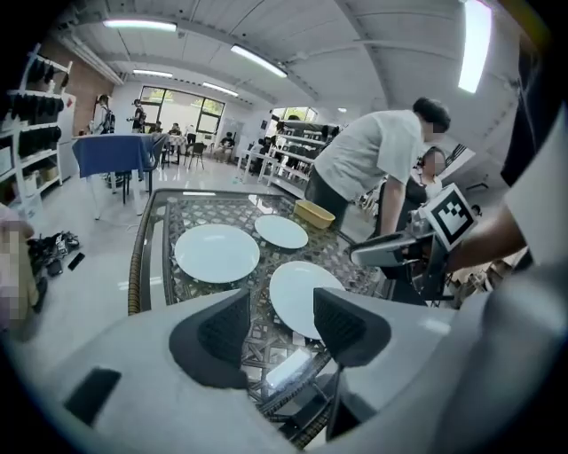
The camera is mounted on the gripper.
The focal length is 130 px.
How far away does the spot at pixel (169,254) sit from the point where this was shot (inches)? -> Estimated at 7.7in.
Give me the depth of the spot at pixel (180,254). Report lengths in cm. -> Roughly 18.4cm.
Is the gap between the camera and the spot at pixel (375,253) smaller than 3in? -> no
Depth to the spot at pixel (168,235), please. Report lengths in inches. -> It's about 9.0in away.
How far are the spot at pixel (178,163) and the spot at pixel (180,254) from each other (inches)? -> Roughly 162.9in.
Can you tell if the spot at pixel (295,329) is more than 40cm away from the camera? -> no
